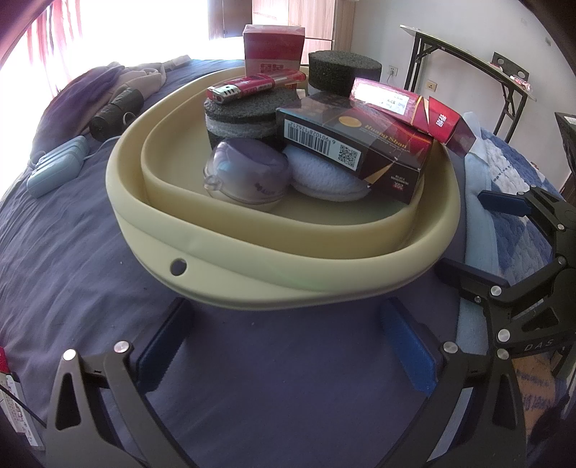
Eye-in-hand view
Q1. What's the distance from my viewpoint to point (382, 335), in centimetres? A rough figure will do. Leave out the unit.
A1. 11

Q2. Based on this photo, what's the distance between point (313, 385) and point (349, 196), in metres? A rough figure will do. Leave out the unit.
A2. 0.10

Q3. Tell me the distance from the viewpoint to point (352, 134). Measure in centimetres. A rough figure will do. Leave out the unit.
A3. 9

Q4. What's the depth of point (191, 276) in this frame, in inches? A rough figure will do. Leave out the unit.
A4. 3

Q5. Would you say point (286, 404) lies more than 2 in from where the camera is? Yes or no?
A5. yes

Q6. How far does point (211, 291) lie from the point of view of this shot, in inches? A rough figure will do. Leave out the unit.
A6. 3

